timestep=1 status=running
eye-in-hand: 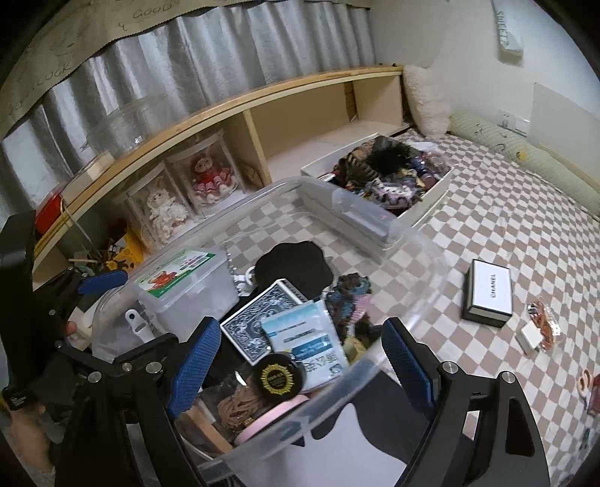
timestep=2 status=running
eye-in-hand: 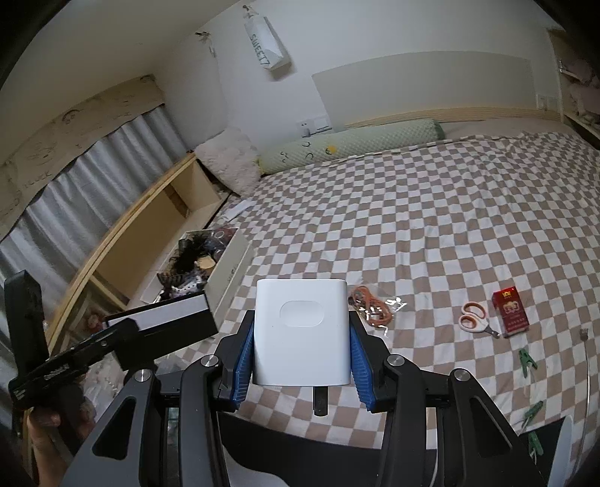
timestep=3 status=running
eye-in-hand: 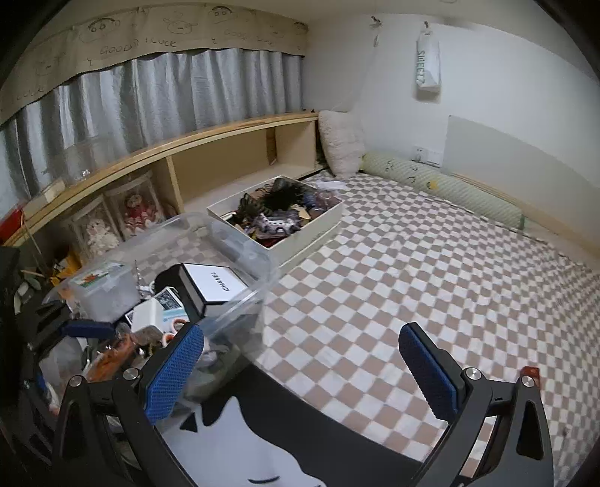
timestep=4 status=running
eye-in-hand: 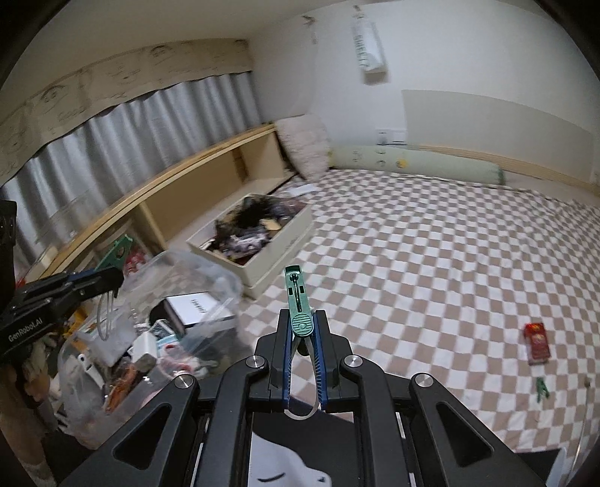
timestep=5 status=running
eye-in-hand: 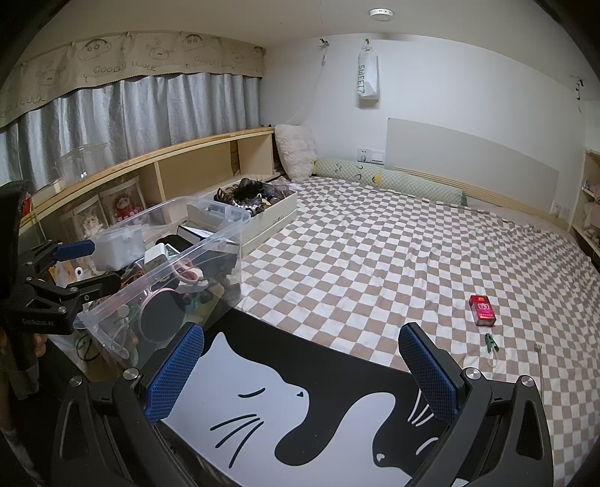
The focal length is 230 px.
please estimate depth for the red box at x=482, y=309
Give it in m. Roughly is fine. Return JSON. {"estimate_m": 0.42}
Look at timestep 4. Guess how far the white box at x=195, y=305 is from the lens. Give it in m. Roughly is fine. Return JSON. {"estimate_m": 0.35}
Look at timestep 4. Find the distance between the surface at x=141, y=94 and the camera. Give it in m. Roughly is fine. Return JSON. {"estimate_m": 0.63}
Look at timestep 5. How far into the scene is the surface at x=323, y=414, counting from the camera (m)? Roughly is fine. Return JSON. {"estimate_m": 0.29}
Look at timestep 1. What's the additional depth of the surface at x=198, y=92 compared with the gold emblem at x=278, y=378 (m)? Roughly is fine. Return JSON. {"estimate_m": 0.37}
